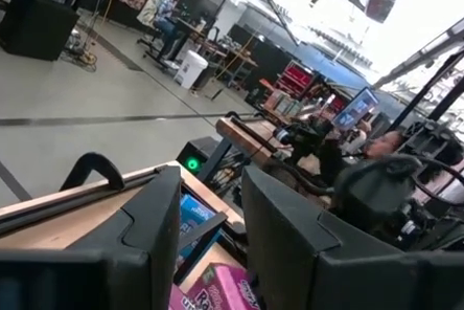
In the wrist camera frame, the gripper points at the blue box located at (195,214) by going down.
Distance from the fingertips to the pink box located at (221,292): 0.236 meters.
The distance from the camera to the blue box located at (195,214) is 0.498 meters.
